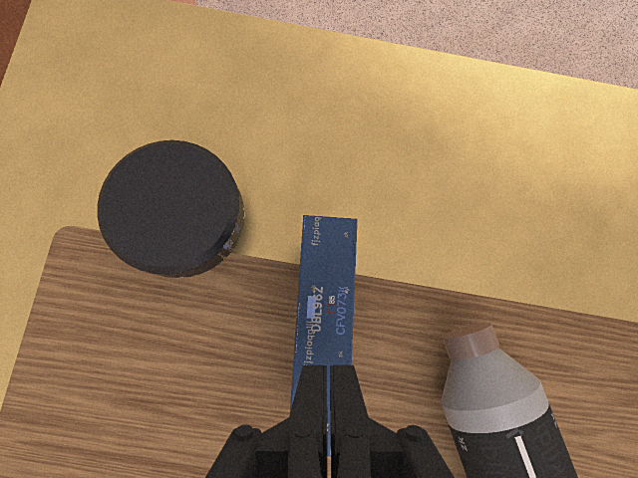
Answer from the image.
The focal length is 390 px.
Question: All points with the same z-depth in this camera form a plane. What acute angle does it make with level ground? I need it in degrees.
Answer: around 11°

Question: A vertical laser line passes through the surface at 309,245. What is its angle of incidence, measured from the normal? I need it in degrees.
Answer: around 0°

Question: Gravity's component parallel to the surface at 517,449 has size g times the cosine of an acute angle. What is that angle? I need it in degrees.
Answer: around 76°

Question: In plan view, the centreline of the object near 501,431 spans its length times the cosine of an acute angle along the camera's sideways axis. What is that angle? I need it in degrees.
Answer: around 73°

